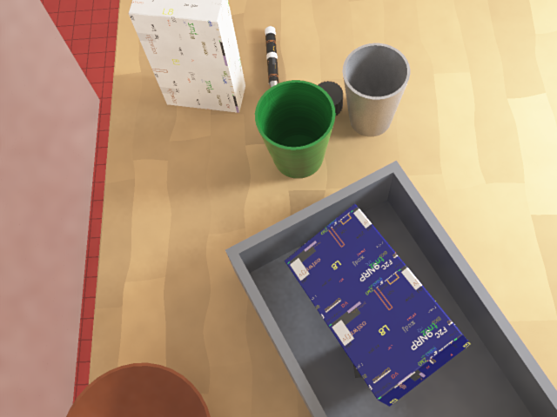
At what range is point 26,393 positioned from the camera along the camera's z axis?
1239 mm

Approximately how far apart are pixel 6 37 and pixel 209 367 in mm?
868

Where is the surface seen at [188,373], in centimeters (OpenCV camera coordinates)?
(-9.4, 17.3, 67.8)

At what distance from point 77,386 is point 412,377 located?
3.665ft

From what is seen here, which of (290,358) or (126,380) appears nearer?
(290,358)

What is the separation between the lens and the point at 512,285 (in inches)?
27.20

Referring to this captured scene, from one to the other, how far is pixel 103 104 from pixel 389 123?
1195mm

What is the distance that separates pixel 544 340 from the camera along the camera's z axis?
667 millimetres

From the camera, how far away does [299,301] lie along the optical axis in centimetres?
69.7

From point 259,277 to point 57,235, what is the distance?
0.861 metres

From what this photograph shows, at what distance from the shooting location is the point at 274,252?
69.6cm

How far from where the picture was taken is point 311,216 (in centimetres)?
66.0

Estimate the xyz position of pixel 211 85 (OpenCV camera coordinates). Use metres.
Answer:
(-0.077, -0.142, 0.748)

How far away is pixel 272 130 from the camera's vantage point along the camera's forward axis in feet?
2.429

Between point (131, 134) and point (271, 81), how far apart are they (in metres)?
0.183

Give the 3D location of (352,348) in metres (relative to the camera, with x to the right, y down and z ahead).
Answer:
(0.067, 0.126, 0.583)

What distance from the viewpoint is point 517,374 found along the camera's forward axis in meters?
0.619

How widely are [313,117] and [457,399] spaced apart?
1.104ft

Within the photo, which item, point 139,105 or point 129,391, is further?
point 139,105

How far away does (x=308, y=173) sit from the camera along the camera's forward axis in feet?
2.442

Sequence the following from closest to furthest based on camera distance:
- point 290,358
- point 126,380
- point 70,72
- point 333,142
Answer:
point 290,358
point 126,380
point 333,142
point 70,72

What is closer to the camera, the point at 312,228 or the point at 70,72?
the point at 312,228

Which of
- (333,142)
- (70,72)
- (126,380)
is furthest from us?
(70,72)
